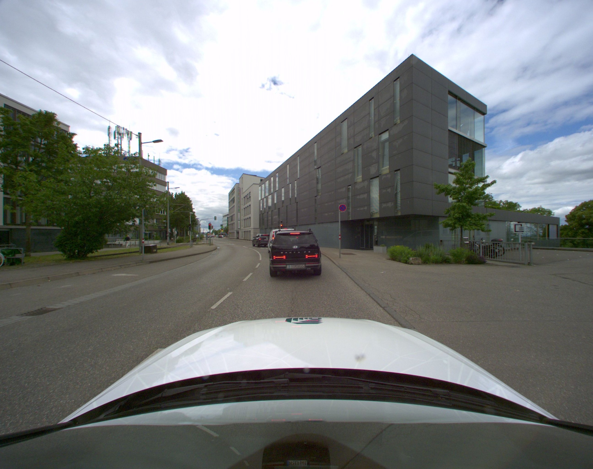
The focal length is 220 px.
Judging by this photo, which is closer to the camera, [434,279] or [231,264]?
[434,279]

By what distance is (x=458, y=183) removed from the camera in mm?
12057

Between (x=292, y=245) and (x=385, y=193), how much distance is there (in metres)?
12.0

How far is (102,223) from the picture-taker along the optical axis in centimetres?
1312

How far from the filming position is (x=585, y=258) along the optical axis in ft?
45.9

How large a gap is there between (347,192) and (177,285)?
1716cm

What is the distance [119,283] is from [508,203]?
83629 mm

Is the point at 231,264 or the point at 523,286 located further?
the point at 231,264

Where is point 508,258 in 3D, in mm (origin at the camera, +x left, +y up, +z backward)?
(-12500, -1517, -13376)

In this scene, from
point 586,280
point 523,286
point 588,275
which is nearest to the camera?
point 523,286

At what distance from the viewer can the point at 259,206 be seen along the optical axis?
57586mm

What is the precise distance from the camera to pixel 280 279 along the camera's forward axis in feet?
25.1

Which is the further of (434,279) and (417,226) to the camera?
(417,226)

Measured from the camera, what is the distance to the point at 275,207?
4094 centimetres

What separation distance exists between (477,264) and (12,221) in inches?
1403

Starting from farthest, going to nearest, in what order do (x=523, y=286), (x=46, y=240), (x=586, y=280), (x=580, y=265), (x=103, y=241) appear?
1. (x=46, y=240)
2. (x=103, y=241)
3. (x=580, y=265)
4. (x=586, y=280)
5. (x=523, y=286)

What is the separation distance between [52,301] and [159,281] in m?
2.65

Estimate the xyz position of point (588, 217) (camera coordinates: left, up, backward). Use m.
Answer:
(-56.31, 3.01, -43.33)

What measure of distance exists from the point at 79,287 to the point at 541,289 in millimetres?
13211

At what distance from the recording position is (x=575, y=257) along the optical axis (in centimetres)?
1425

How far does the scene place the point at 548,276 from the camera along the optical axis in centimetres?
773

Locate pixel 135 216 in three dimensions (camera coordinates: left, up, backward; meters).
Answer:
(10.06, 1.02, -13.48)

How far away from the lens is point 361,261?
11.2m
